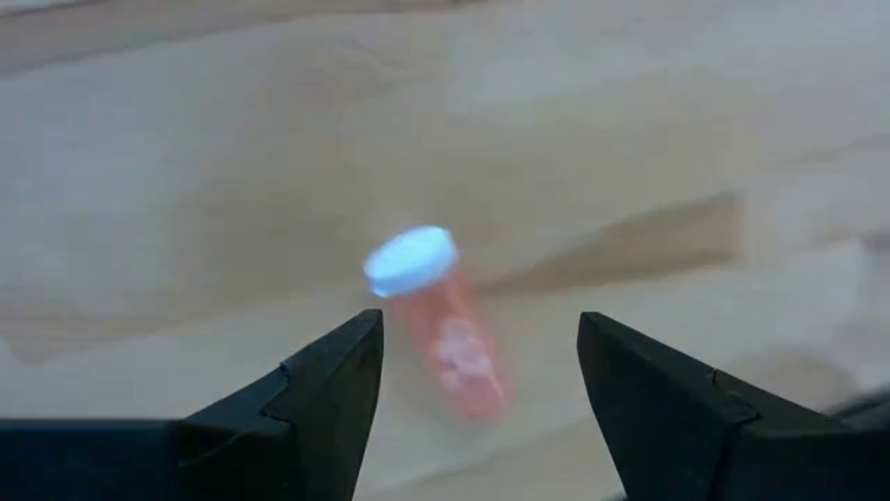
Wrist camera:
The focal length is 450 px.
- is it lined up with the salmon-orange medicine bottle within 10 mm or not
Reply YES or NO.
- NO
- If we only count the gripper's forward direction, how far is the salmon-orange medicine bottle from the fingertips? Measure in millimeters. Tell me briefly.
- The approach-axis offset between the TCP and the salmon-orange medicine bottle is 49 mm.
